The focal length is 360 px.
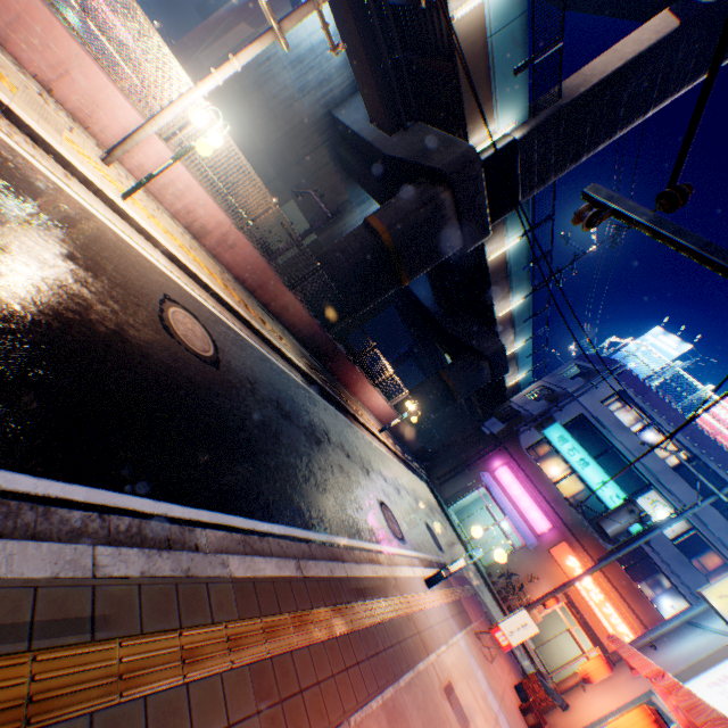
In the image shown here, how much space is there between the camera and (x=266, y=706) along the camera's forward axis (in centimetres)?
302

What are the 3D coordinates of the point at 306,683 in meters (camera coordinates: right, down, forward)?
(-0.57, 3.14, 3.58)

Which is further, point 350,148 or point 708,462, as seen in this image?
point 708,462

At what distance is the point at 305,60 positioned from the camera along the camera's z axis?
1686cm

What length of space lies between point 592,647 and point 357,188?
29261mm

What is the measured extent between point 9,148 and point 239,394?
15.2ft

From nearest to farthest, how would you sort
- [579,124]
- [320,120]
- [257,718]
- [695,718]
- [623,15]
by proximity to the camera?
[257,718], [695,718], [579,124], [320,120], [623,15]

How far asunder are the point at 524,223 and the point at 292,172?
12539mm

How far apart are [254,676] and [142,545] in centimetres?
146

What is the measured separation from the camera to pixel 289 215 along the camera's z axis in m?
21.7

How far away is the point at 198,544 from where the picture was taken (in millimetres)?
3689

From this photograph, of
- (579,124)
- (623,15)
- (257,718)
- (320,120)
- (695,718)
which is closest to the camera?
(257,718)

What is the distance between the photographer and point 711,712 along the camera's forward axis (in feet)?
15.2

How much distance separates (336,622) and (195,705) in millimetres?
2473

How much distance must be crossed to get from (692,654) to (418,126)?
1932 cm

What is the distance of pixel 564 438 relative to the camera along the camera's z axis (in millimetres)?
24594

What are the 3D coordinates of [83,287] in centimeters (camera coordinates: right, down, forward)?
(-351, -96, 455)

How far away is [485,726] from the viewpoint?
7.13 meters

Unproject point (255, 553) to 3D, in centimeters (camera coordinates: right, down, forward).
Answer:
(-131, 229, 439)

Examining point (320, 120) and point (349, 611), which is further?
point (320, 120)

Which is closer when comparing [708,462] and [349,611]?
[349,611]

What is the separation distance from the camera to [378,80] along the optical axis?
1384 cm

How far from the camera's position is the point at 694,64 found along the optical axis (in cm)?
1442
